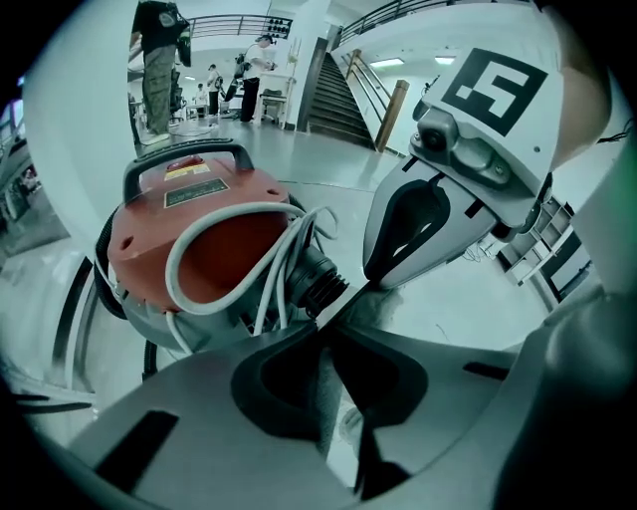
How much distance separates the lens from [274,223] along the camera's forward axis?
0.405 ft

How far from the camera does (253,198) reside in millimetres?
118

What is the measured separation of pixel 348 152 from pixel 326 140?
1.333ft

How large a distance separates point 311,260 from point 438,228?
0.355 ft

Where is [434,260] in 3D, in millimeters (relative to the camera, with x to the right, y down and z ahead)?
(82, 4, 92)

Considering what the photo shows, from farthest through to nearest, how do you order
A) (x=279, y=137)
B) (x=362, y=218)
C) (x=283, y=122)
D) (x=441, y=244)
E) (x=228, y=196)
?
(x=283, y=122), (x=279, y=137), (x=362, y=218), (x=228, y=196), (x=441, y=244)

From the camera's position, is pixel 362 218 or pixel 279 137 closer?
pixel 362 218

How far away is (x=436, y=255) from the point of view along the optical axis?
0.091 metres

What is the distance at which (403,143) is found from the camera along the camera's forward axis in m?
2.397

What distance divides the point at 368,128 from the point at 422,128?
2.791 metres

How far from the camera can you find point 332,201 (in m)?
0.475

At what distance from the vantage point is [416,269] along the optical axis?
103 mm

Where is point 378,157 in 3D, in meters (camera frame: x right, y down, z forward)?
(0.667, -1.087, 1.452)

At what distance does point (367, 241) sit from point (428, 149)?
0.095 metres

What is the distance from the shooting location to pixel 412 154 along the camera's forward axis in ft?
0.354

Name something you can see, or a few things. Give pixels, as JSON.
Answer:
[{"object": "white power cord", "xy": [172, 271]}]

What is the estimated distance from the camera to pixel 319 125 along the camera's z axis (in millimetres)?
1655

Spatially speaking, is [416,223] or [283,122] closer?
[416,223]
